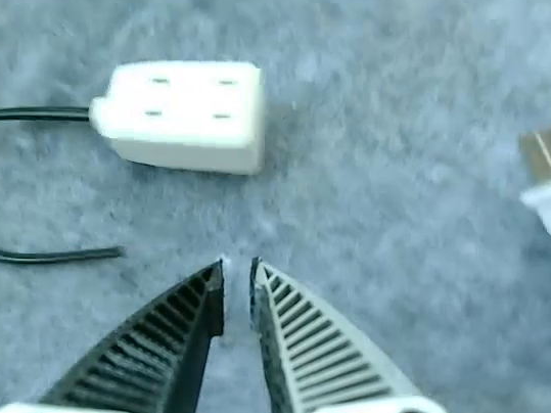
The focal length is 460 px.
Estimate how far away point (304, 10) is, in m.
0.164
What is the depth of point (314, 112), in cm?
15.8
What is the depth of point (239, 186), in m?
0.160
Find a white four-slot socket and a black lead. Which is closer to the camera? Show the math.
White four-slot socket: at (185, 117), depth ≈ 14.4 cm
Black lead: at (5, 115), depth ≈ 17.1 cm
Depths: 14.4 < 17.1
Answer: white four-slot socket
